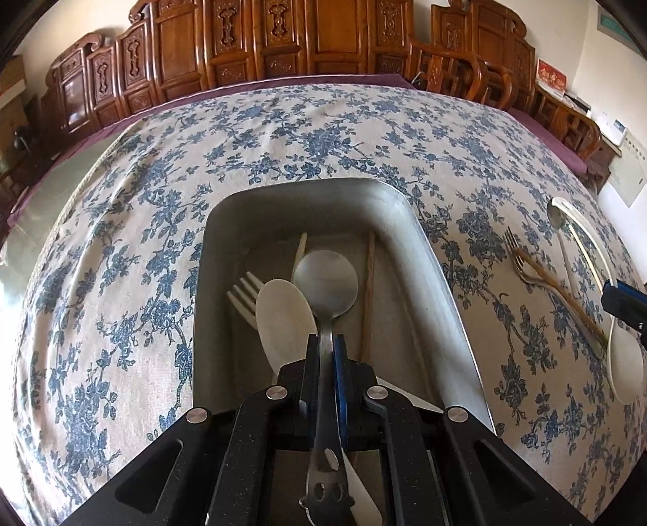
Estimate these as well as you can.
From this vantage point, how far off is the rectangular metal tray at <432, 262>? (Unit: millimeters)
Looking through the camera, the rectangular metal tray at <432, 262> is about 126 mm away.

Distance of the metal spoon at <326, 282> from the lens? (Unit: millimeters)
The metal spoon at <326, 282> has a depth from the camera of 156 mm.

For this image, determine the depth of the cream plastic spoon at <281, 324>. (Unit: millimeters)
The scene depth at the cream plastic spoon at <281, 324> is 135 mm.

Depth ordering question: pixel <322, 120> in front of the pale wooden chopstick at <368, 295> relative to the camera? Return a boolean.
false

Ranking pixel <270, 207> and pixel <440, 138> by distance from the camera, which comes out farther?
For pixel <270, 207> versus pixel <440, 138>, the deeper object is pixel <440, 138>.

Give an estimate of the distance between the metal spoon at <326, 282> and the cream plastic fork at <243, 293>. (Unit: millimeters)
A straight line from the metal spoon at <326, 282> to the cream plastic fork at <243, 293> would be 51 mm long.

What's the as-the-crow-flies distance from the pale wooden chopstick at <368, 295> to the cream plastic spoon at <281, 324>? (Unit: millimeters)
The 3D distance between the pale wooden chopstick at <368, 295> and the cream plastic spoon at <281, 324> comes to 64 mm.

